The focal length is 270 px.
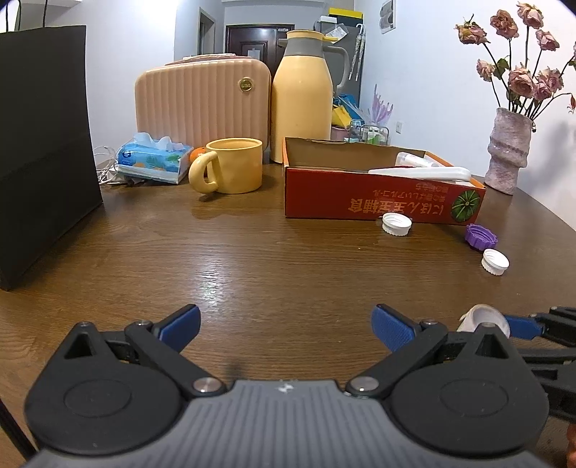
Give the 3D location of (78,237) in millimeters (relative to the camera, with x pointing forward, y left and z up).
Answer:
(302, 301, 4)

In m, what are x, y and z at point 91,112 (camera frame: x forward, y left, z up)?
(2.210, 2.244, 1.469)

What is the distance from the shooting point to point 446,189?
0.340 metres

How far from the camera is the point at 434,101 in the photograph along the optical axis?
126.0cm

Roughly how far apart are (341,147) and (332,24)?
2.839 metres

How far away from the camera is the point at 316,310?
22.6 cm

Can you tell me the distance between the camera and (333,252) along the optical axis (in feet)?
0.989

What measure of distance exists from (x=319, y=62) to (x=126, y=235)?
0.499 m

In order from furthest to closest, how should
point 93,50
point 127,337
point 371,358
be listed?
1. point 93,50
2. point 371,358
3. point 127,337

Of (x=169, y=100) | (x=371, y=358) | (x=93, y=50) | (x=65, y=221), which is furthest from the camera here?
(x=93, y=50)

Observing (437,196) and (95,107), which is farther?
(95,107)

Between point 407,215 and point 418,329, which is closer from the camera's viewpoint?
point 418,329

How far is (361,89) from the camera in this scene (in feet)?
8.595

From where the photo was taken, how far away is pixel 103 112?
224.3cm

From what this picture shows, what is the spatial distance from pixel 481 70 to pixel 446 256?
63.4 centimetres

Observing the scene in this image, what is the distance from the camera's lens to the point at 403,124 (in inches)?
66.86

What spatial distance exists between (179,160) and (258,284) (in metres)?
0.316

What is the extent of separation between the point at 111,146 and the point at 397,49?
3039mm

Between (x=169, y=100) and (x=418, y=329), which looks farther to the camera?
(x=169, y=100)

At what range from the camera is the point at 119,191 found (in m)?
0.445

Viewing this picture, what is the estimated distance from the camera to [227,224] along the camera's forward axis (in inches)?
13.57

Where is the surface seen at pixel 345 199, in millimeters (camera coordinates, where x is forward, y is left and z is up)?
(350, -77, 55)

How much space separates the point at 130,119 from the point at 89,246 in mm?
2818
